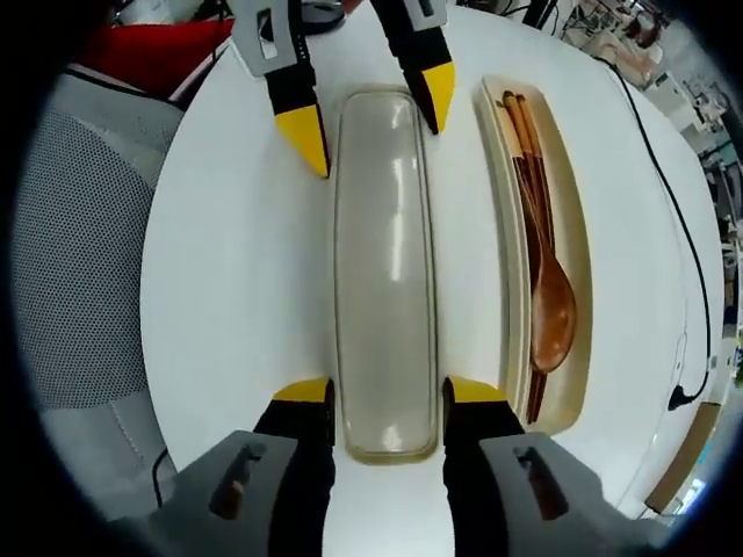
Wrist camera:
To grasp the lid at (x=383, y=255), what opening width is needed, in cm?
I'd say 5.1 centimetres.

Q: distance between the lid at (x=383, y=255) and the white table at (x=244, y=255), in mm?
It's about 83 millimetres.

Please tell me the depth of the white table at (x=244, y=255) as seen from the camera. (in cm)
I'd estimate 12.8 centimetres.

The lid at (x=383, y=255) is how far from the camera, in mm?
It's roughly 125 millimetres from the lens.

